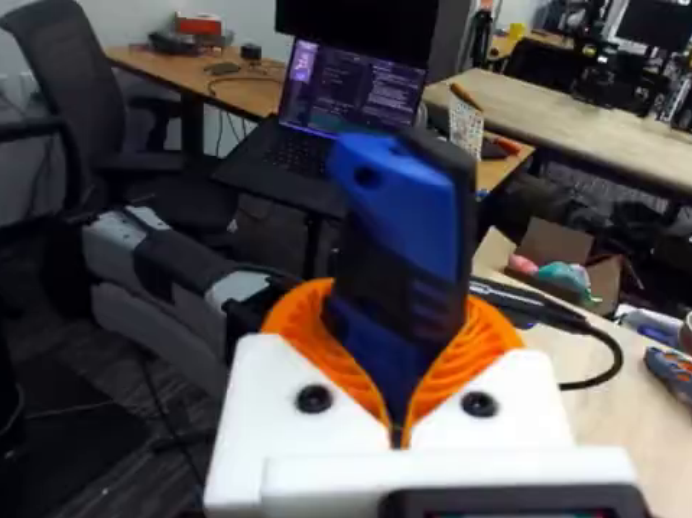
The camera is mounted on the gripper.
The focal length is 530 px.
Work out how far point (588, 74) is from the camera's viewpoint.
~2.44 m
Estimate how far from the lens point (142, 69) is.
~1.85 m
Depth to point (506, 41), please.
~3.89 m
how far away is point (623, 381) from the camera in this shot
~0.70 m
